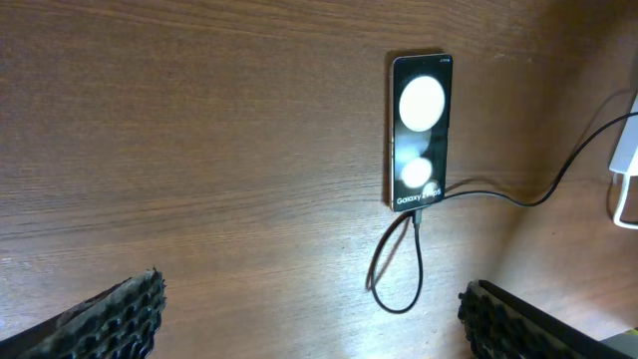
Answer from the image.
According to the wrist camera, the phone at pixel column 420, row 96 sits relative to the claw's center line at 0.4 cm up.
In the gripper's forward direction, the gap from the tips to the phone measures 26.1 cm.
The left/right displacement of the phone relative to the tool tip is 10.2 cm right.
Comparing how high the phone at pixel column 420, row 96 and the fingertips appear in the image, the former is higher.
